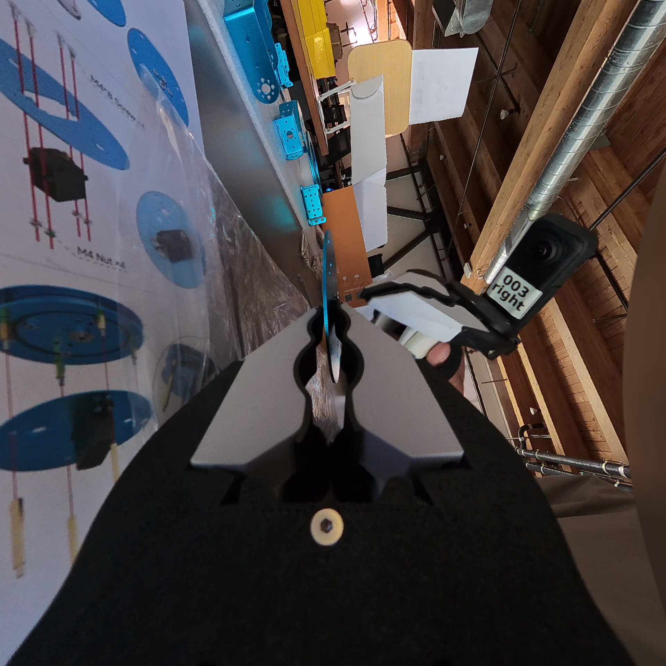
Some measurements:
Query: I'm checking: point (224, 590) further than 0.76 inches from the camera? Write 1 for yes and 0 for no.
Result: 1
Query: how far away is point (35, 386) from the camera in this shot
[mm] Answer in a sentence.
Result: Point (35, 386) lies at roughly 63 millimetres from the camera.
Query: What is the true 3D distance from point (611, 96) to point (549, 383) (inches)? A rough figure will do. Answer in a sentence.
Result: A straight line from point (611, 96) to point (549, 383) would be 144 inches long.
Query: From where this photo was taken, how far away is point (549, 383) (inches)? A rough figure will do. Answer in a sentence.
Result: The distance from the camera to point (549, 383) is 171 inches.
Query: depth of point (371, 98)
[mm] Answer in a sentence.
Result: Point (371, 98) has a depth from the camera of 672 millimetres.
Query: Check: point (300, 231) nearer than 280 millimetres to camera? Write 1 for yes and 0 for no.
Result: 0
